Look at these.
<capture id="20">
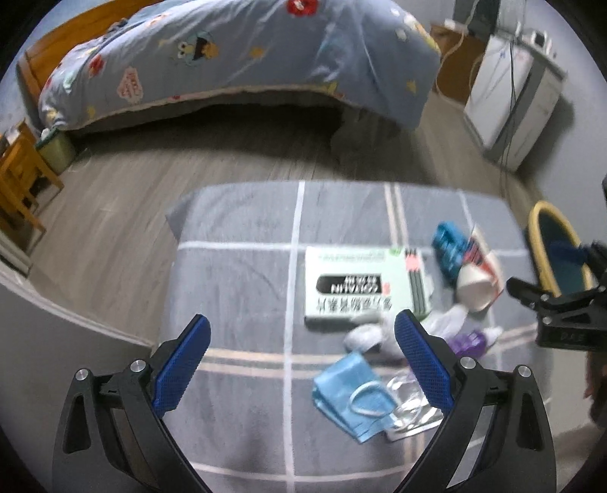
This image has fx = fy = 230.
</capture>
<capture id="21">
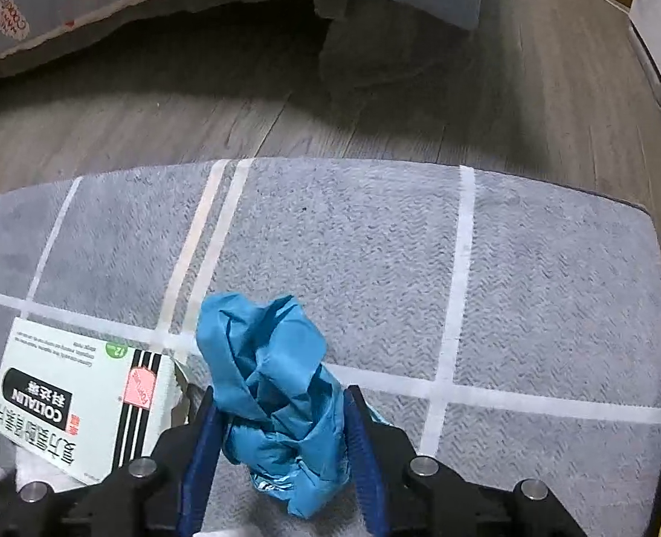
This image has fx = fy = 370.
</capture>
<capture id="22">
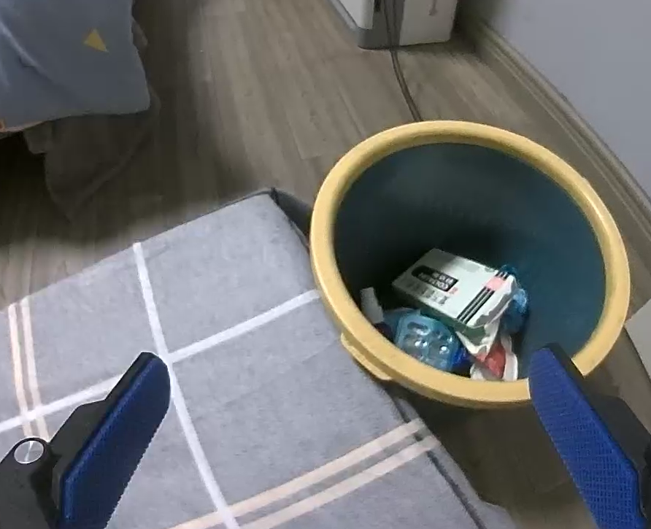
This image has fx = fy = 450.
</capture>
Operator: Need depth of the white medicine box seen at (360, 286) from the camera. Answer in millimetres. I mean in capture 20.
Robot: About 215 mm.
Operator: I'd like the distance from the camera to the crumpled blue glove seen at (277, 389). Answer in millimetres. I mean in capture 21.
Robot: Estimated at 97 mm.
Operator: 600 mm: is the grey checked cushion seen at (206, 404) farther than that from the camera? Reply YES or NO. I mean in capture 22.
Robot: NO.
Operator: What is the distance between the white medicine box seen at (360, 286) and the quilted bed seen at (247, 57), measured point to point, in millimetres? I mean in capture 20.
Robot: It comes to 618 mm.
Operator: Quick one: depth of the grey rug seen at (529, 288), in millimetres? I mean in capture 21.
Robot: I'd estimate 149 mm.
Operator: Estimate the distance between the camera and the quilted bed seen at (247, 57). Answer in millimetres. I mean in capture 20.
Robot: 441 mm or so.
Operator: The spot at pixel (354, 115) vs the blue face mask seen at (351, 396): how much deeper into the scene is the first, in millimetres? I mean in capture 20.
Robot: My estimate is 371 mm.
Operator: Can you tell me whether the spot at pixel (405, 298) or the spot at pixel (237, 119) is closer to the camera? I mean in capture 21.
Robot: The spot at pixel (405, 298).
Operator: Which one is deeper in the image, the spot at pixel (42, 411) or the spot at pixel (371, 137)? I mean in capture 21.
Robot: The spot at pixel (371, 137) is deeper.
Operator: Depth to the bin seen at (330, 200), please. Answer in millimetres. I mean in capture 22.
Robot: Somewhere near 338 mm.
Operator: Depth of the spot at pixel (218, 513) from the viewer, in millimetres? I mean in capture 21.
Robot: Roughly 128 mm from the viewpoint.
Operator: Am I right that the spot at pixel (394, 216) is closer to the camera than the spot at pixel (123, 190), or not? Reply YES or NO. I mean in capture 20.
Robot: YES.
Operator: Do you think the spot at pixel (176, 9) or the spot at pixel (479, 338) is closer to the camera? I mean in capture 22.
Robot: That would be the spot at pixel (479, 338).
